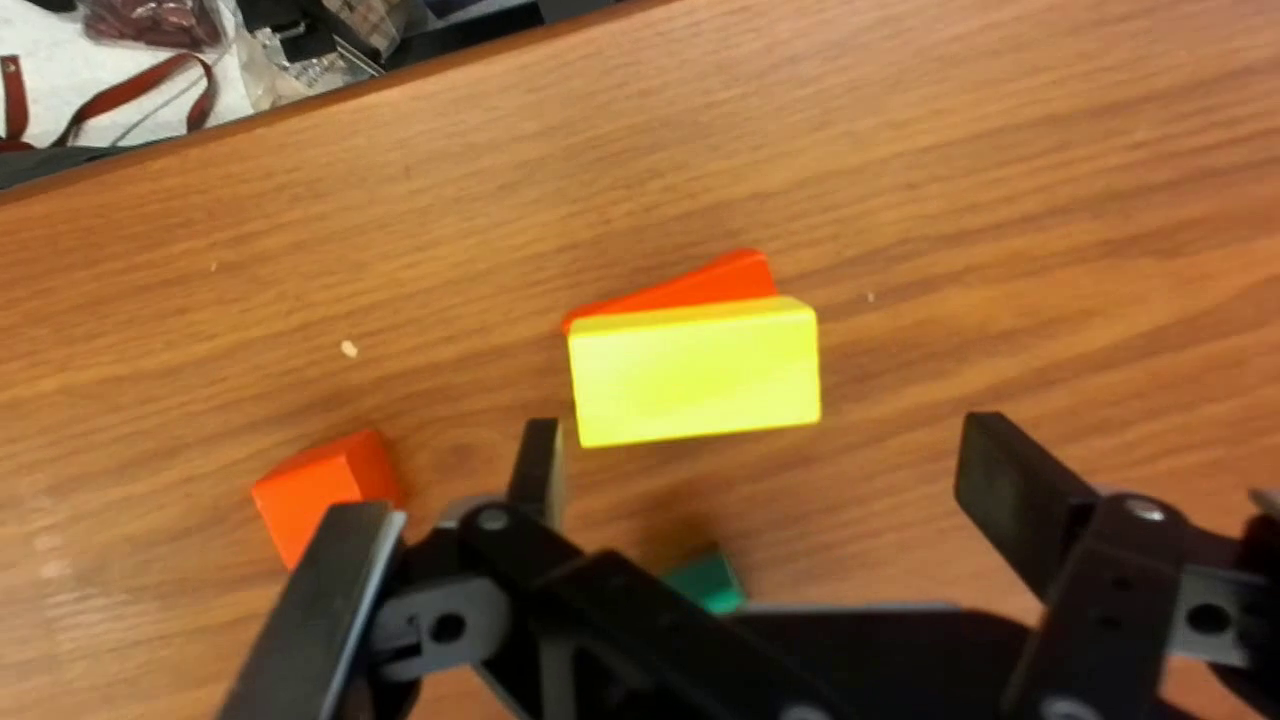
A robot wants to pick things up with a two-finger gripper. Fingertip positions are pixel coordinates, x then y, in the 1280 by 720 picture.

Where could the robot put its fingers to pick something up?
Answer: [[673, 233], [696, 441]]

